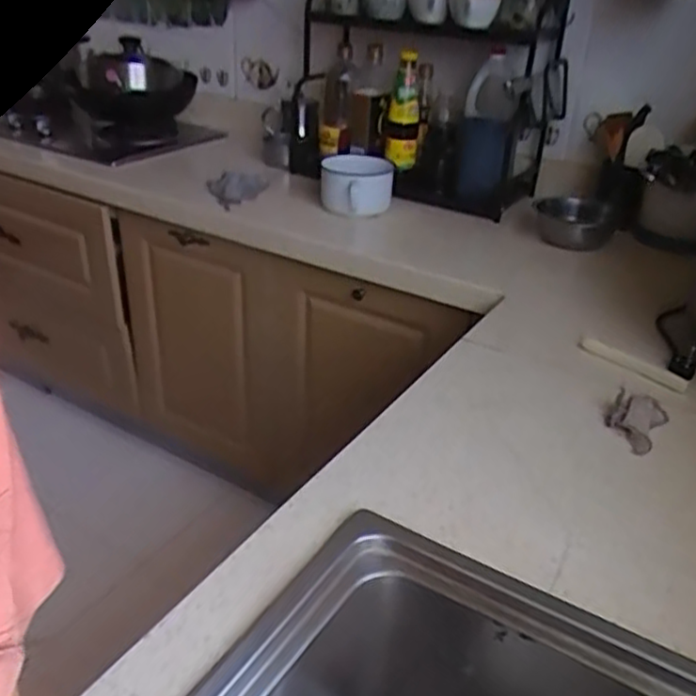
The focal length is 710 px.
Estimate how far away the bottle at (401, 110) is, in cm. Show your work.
Opposite edges: (408, 49), (399, 170)
Physical span ≈ 25.2 cm
Span in pixels = √((408 - 399)² + (170 - 49)²) = 121 px
Distance = focal length × physical span / span in pixels = 710 × 25.2 / 121 = 147.9 cm
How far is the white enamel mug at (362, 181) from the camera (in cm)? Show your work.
Opposite edges: (320, 185), (393, 185)
Physical span ≈ 14.1 cm
Span in pixels = 393 - 320 = 73 px
Distance = focal length × physical span / span in pixels = 710 × 14.1 / 73 = 137.1 cm
